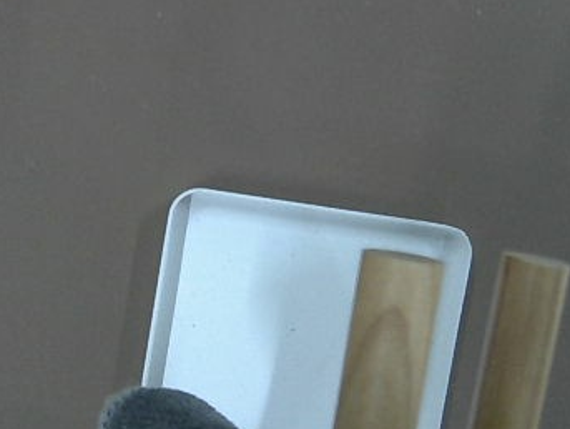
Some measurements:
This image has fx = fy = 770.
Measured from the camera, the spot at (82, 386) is 260 mm away.
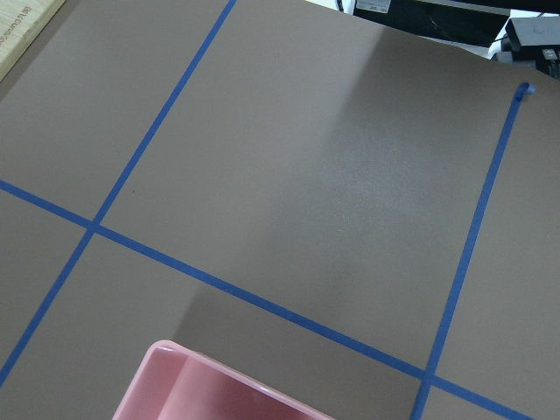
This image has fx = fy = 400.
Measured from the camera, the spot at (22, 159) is 505 mm away.
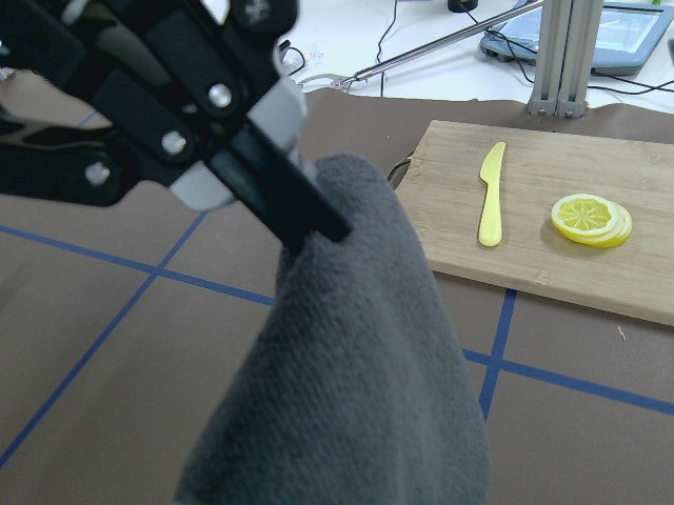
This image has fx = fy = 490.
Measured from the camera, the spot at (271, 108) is 119 mm away.
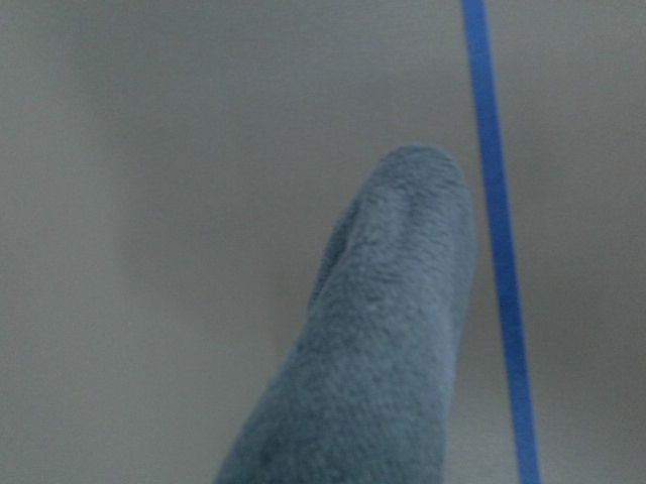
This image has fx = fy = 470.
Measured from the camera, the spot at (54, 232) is 231 mm away.
